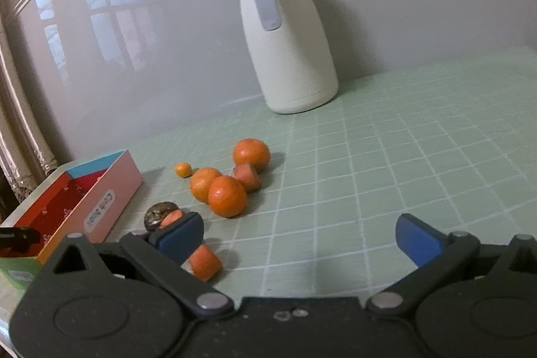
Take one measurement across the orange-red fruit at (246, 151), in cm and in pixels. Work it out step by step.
Real size ≈ 4.2 cm
Opposite edges: (234, 148), (269, 159)
Size in the image = √((269 − 234)² + (159 − 148)²) = 37 px
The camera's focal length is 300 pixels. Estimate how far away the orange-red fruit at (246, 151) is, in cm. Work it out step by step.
Distance from the camera = focal length × real size ÷ size in the image = 300 × 4.2 ÷ 37 = 34.1 cm
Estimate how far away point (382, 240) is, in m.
0.202
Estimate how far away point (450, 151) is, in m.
0.270
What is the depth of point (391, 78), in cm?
50.8
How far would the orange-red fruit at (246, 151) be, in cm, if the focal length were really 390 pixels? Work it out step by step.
Distance from the camera = focal length × real size ÷ size in the image = 390 × 4.2 ÷ 37 = 44.3 cm
